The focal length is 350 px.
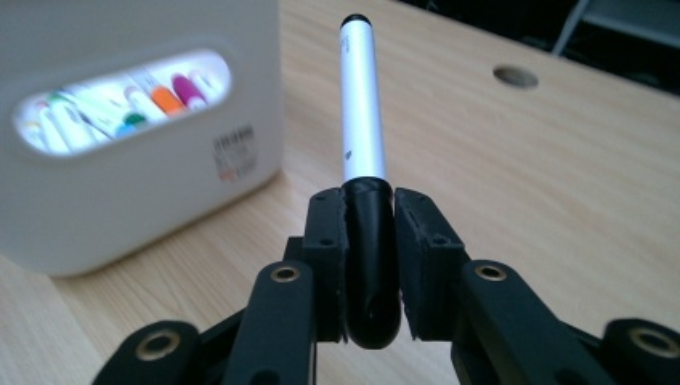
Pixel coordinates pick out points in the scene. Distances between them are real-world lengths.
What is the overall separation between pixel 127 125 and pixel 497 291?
28.0cm

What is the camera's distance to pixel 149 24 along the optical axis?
13.1cm

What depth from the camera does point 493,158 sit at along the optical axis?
29.0cm

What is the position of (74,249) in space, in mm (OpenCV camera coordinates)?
(-132, 28, 173)

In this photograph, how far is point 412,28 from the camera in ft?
1.49

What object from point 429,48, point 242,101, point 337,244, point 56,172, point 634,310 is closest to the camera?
point 337,244

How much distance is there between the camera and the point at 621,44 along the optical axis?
1.68 meters

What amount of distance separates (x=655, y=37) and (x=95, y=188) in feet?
6.69

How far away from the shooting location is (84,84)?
0.423ft

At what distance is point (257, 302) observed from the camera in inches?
2.43

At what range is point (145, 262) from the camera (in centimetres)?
20.7

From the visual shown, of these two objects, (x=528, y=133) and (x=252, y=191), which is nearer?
(x=252, y=191)

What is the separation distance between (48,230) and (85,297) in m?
0.05

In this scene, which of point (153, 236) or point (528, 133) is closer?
point (153, 236)

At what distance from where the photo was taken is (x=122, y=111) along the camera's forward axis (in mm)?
286

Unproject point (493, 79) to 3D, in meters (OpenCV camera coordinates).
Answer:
(0.168, -0.124, 0.377)

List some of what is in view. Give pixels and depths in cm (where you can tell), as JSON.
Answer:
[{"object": "bin", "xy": [151, 193], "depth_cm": 18.0}, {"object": "marker", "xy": [363, 113]}]

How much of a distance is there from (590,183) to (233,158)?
0.27 meters
